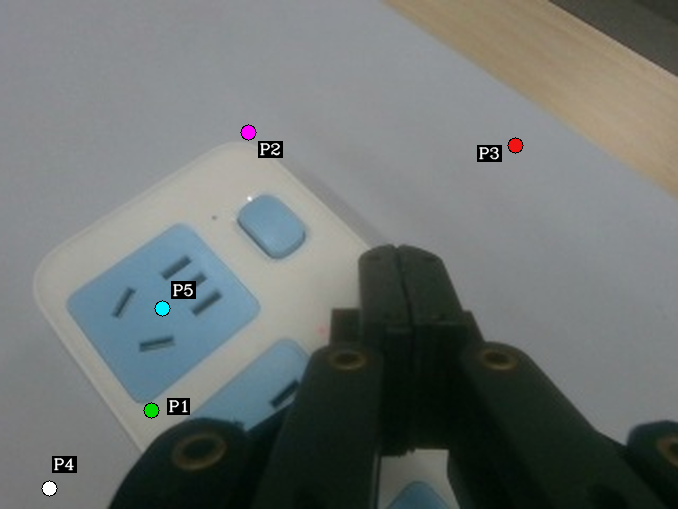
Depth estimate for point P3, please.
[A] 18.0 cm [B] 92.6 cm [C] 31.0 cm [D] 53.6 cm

A

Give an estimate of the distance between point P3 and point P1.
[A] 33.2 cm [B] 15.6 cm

B

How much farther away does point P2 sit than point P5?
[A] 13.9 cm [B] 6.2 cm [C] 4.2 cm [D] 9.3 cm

B

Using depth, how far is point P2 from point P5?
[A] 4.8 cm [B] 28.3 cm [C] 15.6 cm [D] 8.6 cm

D

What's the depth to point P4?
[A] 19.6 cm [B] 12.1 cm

B

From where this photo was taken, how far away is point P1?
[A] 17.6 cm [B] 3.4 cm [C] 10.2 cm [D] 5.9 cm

C

